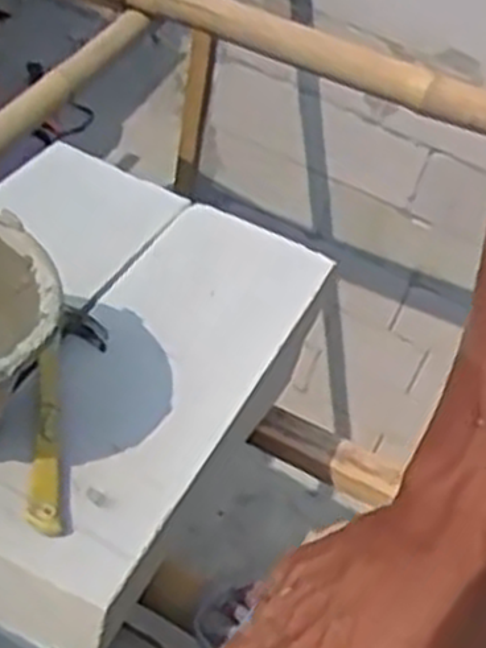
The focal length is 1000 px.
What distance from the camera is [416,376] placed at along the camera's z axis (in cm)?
273.9

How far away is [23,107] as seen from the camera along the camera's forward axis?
5.094ft

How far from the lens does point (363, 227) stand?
2.487 metres

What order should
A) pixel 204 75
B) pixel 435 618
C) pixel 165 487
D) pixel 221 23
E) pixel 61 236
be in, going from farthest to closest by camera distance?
pixel 204 75, pixel 221 23, pixel 61 236, pixel 165 487, pixel 435 618

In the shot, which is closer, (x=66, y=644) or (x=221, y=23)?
(x=66, y=644)

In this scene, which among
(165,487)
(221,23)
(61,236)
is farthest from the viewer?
(221,23)

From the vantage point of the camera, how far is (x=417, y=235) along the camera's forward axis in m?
2.415

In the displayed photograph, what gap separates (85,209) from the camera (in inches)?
45.07

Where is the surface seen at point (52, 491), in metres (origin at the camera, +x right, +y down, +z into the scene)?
(-0.166, 0.146, 0.853)

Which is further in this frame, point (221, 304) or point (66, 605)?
point (221, 304)

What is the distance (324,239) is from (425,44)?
22.43 inches

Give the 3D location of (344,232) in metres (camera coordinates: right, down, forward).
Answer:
(0.241, -0.215, 2.533)

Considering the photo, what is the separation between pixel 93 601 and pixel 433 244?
69.37 inches

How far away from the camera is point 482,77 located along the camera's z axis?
6.949ft

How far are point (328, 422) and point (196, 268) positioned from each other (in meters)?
1.838

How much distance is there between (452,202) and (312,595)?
2062mm

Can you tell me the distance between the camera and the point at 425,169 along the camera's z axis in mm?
2336

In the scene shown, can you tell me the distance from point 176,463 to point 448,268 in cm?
160.8

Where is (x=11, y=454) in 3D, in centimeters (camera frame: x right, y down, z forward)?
(-21.1, 11.8, 89.0)

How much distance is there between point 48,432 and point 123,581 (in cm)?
16.8

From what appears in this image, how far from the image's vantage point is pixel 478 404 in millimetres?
367

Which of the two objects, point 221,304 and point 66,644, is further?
point 221,304

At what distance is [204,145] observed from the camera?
248.3 centimetres
